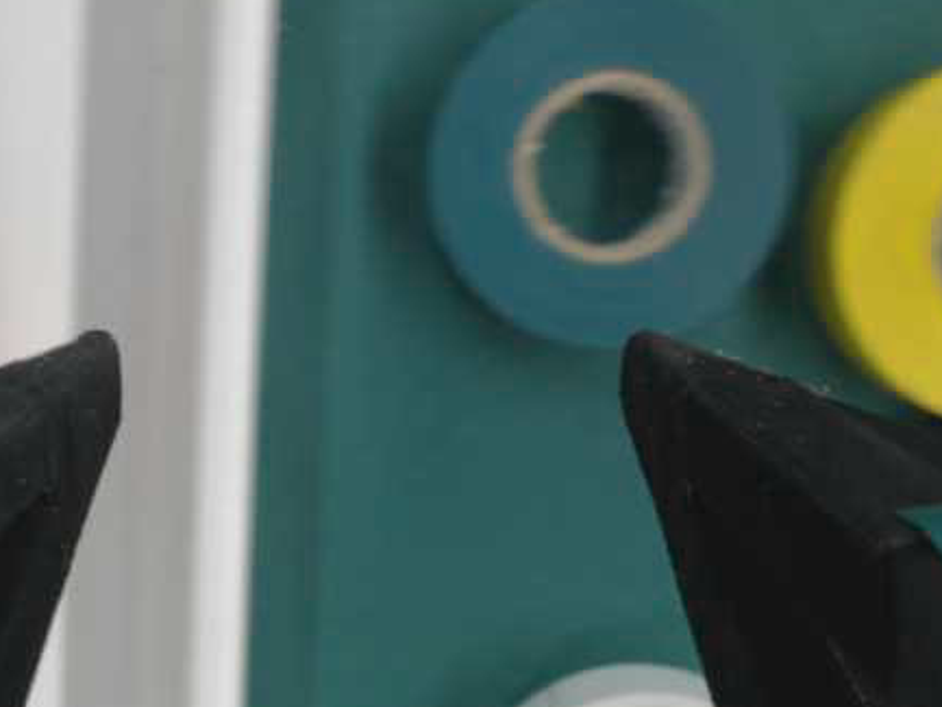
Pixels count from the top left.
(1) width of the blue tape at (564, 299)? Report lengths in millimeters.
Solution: Maybe 70mm.
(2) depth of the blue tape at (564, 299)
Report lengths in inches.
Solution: 10.8in or so.
